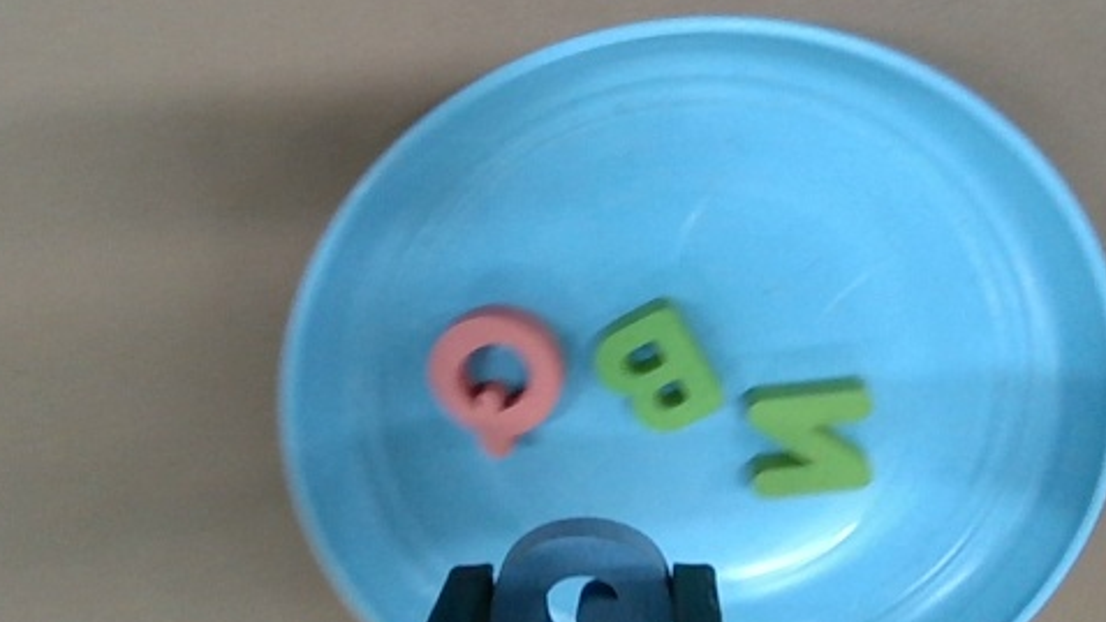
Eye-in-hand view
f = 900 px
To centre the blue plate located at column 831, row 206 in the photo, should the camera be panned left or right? right
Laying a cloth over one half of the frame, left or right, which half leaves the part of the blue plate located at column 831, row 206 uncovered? left
